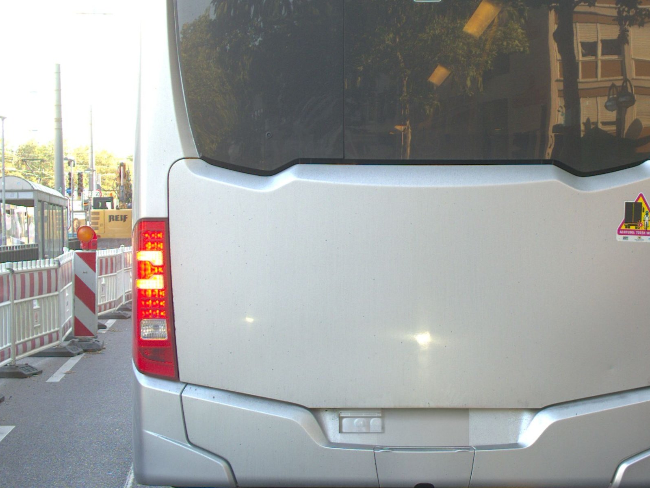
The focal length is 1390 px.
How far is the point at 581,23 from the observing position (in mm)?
5764

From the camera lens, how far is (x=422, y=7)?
19.1 ft

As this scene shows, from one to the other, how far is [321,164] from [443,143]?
51 cm

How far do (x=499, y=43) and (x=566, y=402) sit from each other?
4.94 ft

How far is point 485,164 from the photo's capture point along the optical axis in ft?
18.9

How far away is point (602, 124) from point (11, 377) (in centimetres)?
905

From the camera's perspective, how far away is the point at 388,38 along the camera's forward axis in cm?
574

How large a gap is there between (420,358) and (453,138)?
91 centimetres

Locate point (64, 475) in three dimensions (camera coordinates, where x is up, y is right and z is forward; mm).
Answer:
(-1393, -1579, 8458)

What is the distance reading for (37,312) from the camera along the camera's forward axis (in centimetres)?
1443

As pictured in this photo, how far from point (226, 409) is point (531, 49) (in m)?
1.95

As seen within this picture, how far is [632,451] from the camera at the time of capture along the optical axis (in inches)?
229

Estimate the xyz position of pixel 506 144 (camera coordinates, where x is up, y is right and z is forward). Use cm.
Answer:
(41, 76, 578)

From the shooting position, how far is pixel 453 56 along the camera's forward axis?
18.8 ft

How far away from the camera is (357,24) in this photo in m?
5.77

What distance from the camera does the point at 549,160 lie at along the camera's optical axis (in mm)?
5777

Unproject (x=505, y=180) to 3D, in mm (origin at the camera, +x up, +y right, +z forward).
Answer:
(261, 751, 5786)

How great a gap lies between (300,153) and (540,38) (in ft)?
3.62
